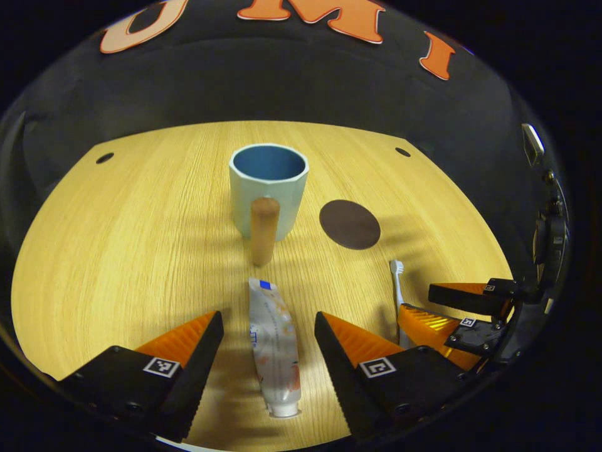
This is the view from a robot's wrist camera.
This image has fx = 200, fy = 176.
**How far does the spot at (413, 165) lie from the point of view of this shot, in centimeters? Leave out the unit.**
47.6

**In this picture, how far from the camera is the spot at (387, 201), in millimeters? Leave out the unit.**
326

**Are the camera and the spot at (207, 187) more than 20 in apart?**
Nope.

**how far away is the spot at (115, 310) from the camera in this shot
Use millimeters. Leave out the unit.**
120

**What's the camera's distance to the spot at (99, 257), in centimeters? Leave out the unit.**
14.9

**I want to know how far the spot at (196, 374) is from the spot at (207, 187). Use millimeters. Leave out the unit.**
270

